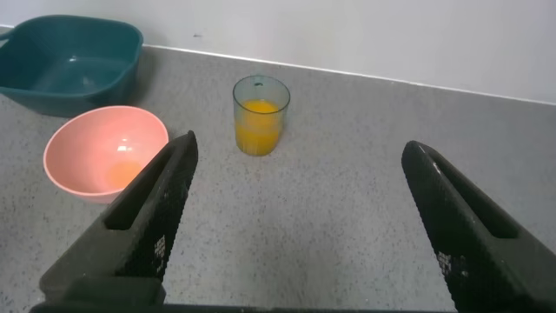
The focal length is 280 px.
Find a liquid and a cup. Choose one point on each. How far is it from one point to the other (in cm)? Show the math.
Liquid: pixel (257, 126), depth: about 41.0 cm
Cup: pixel (261, 94), depth: about 45.0 cm
Offset across the image: about 5.6 cm
Depth offset = 45.0 - 41.0 = 4.0 cm
Total distance = sqrt(offset across the image^2 + depth offset^2) = sqrt(5.6^2 + 4.0^2) = 6.9 cm
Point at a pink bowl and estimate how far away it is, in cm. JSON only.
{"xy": [105, 144], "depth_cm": 42.1}
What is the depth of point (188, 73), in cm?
58.4
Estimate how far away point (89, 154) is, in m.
0.408
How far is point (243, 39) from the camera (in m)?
0.599
